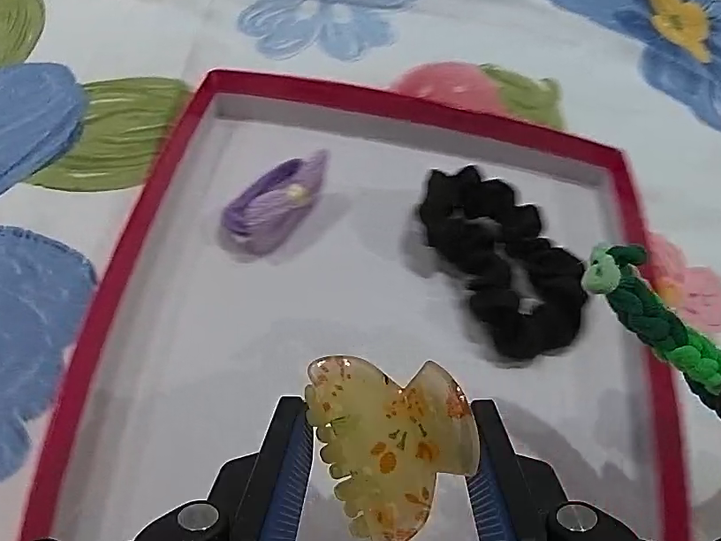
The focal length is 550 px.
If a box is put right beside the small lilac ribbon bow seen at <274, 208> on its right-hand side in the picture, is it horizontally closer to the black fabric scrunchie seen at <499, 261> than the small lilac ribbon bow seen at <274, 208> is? yes
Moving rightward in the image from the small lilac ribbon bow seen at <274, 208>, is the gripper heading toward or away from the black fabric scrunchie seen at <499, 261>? toward
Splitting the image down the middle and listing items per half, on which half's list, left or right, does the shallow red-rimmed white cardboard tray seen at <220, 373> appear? left
